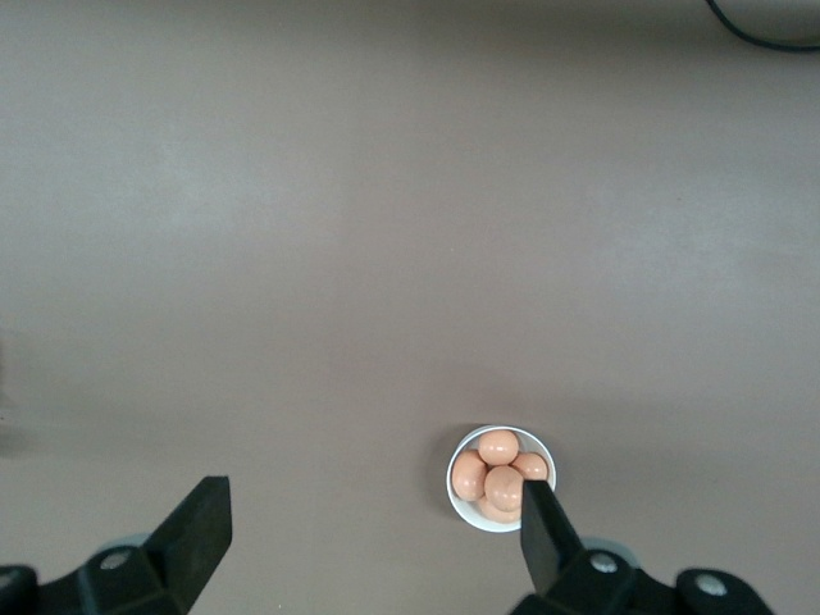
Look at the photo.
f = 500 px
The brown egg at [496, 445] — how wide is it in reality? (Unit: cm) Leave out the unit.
4.2
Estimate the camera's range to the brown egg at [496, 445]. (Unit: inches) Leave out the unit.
20.7
